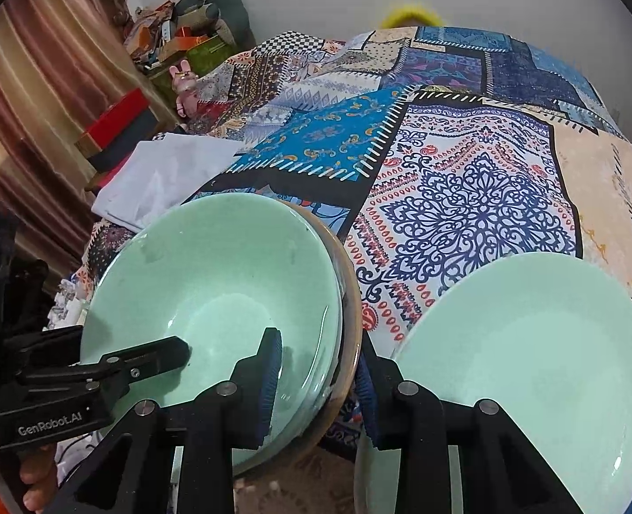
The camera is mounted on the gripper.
bed in view	true
depth at the spot at (229, 251) (centimeters)	15.3
sensor-to-spot at (238, 442) distance (centimeters)	5.7
